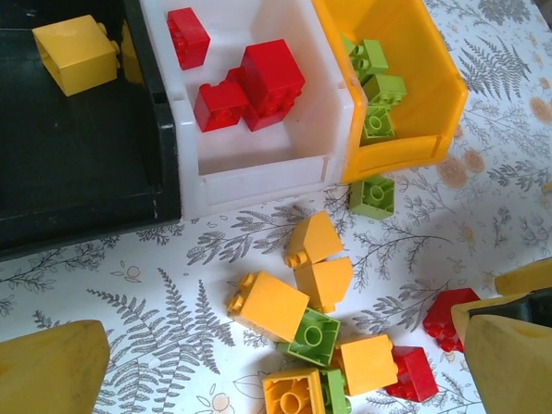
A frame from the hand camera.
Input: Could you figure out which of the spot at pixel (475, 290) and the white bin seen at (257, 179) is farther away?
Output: the spot at pixel (475, 290)
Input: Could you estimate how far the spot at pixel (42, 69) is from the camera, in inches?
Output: roughly 9.9 in
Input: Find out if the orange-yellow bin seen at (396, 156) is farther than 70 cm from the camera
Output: no
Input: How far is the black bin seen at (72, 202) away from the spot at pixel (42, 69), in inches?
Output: roughly 4.8 in
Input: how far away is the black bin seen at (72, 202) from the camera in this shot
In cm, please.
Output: roughly 19.5 cm
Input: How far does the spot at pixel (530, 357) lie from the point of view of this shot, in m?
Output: roughly 0.071 m
